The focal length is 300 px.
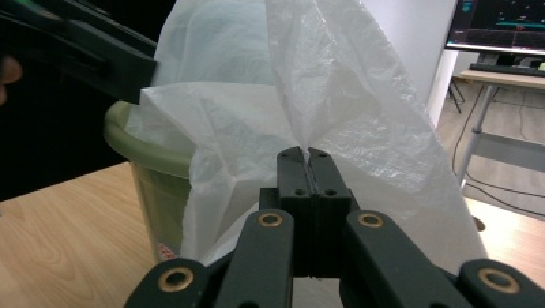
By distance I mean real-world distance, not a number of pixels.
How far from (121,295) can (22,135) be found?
0.971m

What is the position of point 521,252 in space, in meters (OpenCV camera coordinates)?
(0.333, 0.132, 0.389)

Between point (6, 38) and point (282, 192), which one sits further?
point (6, 38)

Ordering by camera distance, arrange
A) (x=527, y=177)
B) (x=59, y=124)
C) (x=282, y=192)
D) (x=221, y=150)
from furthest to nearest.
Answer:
(x=527, y=177) > (x=59, y=124) > (x=221, y=150) > (x=282, y=192)

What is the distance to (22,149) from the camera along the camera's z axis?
984mm

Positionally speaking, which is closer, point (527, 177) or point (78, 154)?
point (78, 154)

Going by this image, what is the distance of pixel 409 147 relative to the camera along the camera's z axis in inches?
4.80

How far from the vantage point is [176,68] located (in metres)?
0.159

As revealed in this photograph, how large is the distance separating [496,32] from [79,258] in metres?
1.916

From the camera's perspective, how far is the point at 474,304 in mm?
52

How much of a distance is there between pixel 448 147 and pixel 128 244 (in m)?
2.653

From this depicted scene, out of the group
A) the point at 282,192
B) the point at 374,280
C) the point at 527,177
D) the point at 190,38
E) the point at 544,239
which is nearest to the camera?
the point at 374,280

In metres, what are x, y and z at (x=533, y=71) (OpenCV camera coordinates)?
(1.222, -0.386, 1.364)

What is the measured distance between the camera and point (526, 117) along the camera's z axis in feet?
11.527

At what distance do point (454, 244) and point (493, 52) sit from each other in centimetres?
184.3

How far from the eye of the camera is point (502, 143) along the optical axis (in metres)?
1.604

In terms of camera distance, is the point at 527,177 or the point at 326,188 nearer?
the point at 326,188

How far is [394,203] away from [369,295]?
60 mm

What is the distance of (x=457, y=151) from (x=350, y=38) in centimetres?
261.1

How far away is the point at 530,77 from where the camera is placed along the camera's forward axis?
4.306 feet

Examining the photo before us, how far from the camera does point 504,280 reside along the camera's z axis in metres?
0.054

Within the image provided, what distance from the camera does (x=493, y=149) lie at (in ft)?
5.356

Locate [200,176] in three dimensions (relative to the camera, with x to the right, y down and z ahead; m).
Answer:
(-0.030, 0.009, 0.125)
